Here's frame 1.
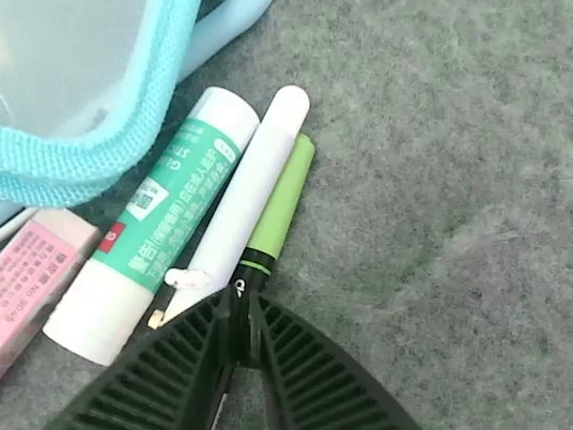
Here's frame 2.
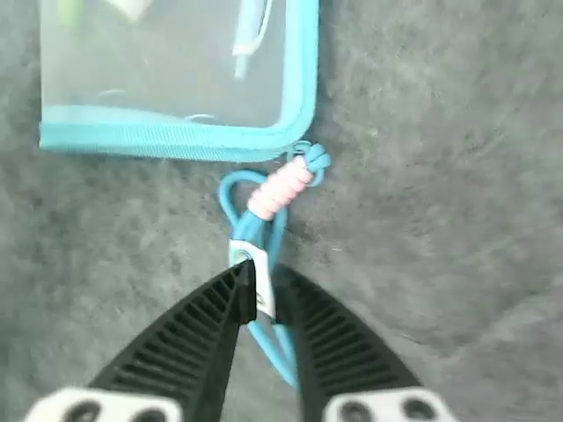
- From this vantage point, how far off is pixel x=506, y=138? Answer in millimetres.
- 207 millimeters
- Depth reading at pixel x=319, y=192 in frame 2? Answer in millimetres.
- 207 millimeters
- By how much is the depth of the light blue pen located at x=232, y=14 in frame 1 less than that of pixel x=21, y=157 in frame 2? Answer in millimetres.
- 41 millimeters
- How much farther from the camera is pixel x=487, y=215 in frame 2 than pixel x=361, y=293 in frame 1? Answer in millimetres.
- 53 millimeters
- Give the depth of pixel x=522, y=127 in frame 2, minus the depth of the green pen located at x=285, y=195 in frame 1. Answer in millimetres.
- 56 millimeters
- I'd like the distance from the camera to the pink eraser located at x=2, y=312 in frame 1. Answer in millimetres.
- 120 millimeters
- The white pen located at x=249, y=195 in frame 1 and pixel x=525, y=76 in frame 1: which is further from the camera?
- pixel x=525, y=76 in frame 1
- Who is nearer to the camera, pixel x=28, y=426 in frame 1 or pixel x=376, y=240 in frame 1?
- pixel x=28, y=426 in frame 1
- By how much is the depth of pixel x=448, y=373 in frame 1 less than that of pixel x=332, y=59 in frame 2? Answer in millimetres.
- 46 millimeters
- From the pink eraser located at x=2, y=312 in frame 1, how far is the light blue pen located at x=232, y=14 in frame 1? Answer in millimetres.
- 114 millimeters
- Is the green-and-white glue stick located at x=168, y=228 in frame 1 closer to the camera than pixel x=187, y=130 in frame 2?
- yep
